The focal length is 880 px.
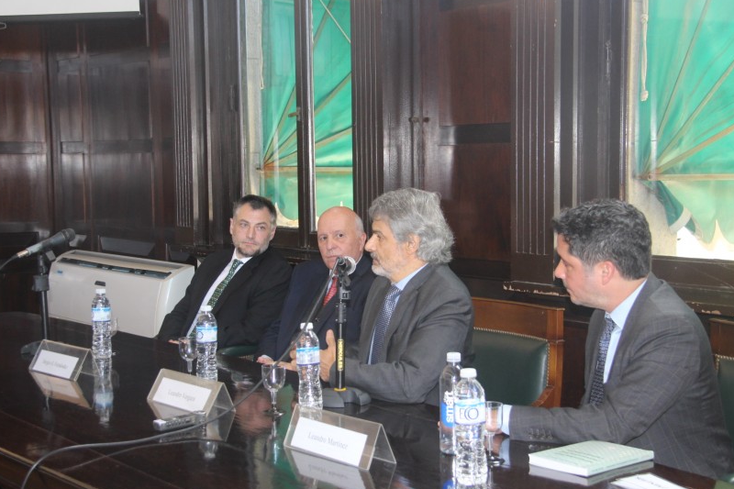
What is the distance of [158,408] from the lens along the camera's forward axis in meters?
2.23

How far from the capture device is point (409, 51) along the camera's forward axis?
3.81 meters

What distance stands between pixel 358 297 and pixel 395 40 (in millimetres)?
1234

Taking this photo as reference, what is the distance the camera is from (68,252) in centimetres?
563

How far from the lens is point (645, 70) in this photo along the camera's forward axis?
118 inches

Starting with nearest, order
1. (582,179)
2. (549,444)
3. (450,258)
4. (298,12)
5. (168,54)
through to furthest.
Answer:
(549,444), (450,258), (582,179), (298,12), (168,54)

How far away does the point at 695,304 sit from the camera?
281 centimetres

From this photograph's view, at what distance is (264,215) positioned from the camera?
13.1 ft

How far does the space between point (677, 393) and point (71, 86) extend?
4.96 m

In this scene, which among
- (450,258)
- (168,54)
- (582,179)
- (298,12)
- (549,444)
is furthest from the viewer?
(168,54)

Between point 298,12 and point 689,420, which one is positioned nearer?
point 689,420

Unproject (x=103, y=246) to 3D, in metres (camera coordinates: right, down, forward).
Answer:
(-1.74, 0.01, 5.81)

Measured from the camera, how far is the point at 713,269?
281 cm

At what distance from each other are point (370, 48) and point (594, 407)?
2308 millimetres

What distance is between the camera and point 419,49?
3776 mm

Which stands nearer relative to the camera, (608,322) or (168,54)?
(608,322)

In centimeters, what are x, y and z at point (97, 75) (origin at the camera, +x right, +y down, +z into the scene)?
(-175, -110, 572)

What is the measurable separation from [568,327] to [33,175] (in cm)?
413

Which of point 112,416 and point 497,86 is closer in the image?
point 112,416

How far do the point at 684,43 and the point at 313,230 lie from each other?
2.07 m

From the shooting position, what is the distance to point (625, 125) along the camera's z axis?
3.07 m

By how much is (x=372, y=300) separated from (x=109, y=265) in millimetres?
2816

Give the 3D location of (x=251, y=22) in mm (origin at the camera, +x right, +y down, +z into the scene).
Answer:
(-618, -1191, 4729)
